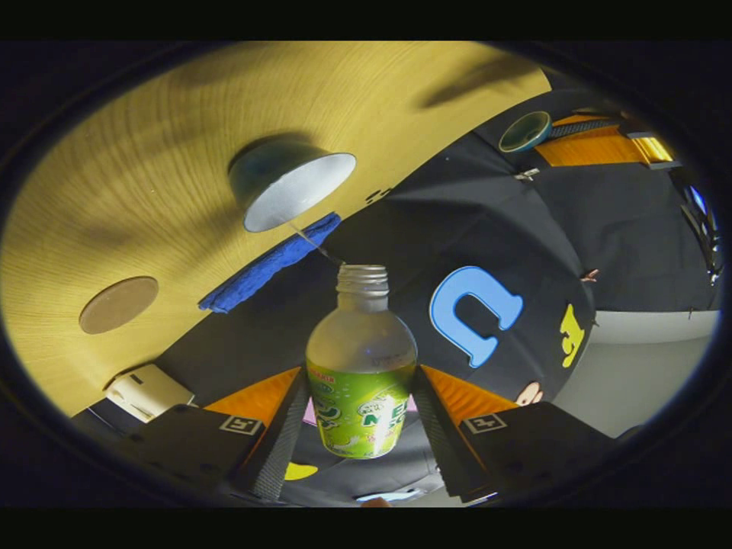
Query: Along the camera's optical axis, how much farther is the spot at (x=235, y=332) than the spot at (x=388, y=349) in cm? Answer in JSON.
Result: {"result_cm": 30.9}
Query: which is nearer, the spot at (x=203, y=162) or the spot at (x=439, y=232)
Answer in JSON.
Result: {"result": "spot at (x=203, y=162)"}
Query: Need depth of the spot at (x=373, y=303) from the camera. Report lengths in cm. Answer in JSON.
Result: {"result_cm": 11.8}
